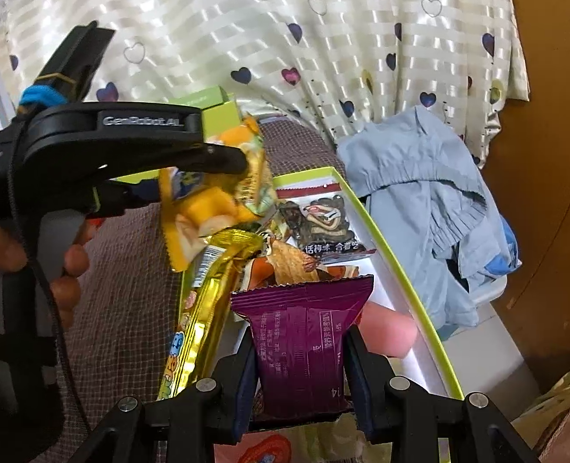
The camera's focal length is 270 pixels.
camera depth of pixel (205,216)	6 inches
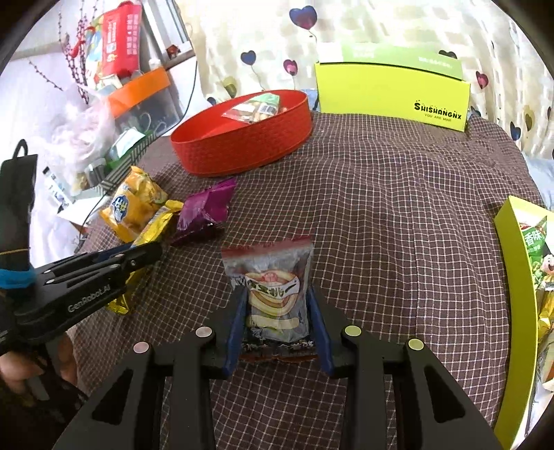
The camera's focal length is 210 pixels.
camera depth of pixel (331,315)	3 inches
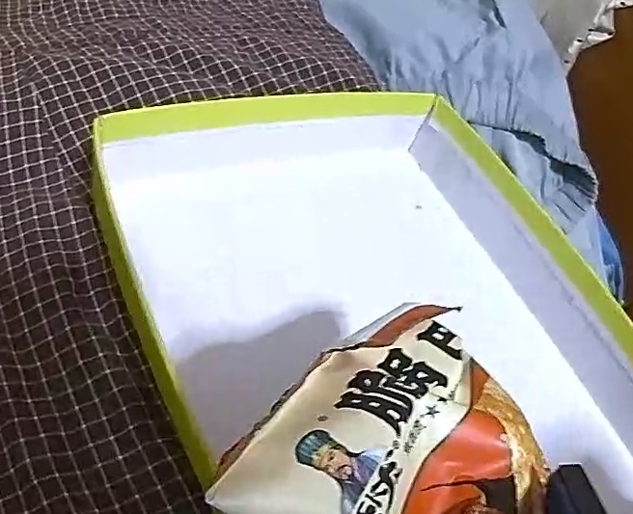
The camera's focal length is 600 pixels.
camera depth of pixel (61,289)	7 inches
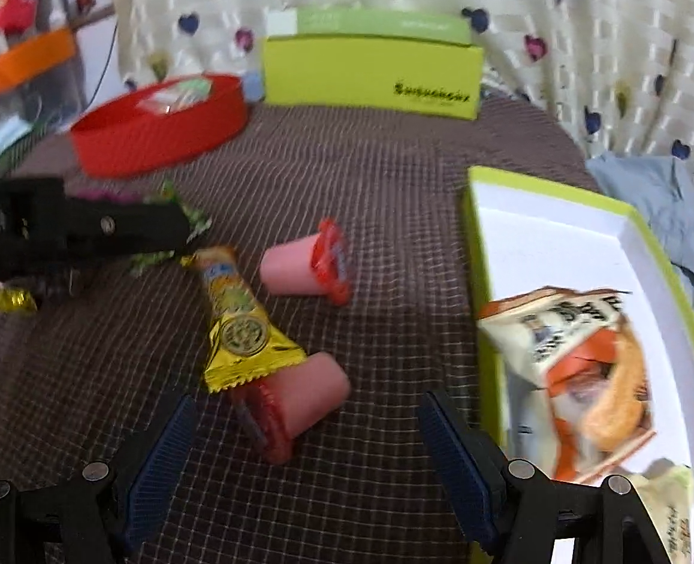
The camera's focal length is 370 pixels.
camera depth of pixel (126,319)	8 inches
